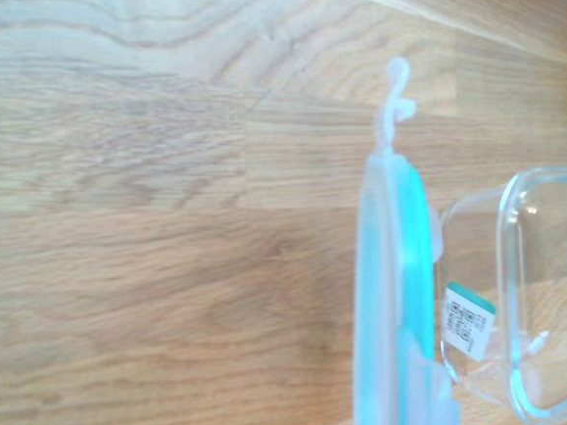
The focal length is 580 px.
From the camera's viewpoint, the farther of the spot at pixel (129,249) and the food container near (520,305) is the food container near (520,305).
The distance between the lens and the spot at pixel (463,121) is 34.2 cm.
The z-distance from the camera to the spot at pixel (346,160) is 27.9 cm.
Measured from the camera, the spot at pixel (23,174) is 18.7 cm away.
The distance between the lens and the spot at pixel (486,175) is 35.5 cm.
